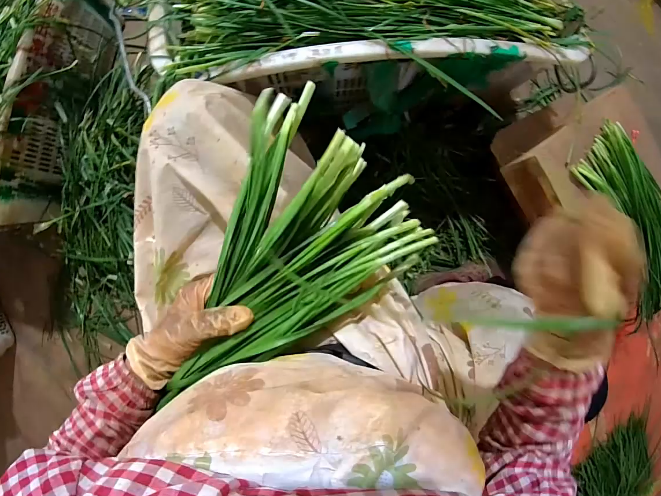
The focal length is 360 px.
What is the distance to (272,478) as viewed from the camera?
0.162 meters

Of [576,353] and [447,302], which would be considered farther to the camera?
[447,302]

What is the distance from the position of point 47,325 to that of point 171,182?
80.4 cm

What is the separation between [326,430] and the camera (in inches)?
7.77

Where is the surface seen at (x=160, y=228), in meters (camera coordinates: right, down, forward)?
(-0.167, -0.021, 0.323)

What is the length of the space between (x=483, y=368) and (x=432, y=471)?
259 mm

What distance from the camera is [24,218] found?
20.40 inches

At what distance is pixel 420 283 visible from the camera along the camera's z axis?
27.91 inches

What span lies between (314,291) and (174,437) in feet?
0.536

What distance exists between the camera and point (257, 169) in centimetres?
26.6

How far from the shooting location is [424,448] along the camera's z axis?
206 mm

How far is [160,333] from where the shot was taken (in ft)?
0.914

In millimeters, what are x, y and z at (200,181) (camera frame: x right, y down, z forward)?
(-122, -66, 319)

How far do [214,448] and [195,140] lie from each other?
273 millimetres

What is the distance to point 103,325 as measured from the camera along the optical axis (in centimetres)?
73.9

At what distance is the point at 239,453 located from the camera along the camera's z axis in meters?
0.175

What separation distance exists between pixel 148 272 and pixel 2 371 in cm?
92.9

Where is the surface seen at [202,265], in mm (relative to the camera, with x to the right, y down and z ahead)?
(-134, 18, 355)

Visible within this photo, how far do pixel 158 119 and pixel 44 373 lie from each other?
3.129 feet
